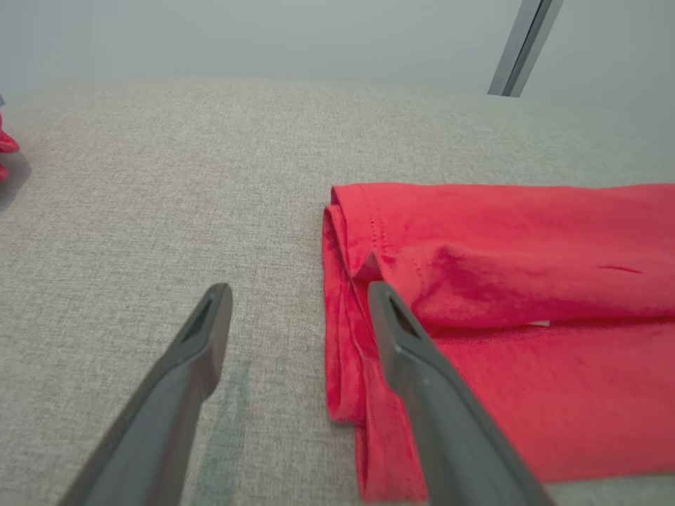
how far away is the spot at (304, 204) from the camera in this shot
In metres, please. approximately 0.192 m
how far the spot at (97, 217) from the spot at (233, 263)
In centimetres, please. approximately 8.3 cm
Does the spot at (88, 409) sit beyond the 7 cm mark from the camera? yes
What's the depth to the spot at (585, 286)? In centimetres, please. approximately 13.6 cm
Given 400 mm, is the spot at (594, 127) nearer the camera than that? yes
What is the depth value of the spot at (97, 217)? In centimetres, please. approximately 17.3 cm
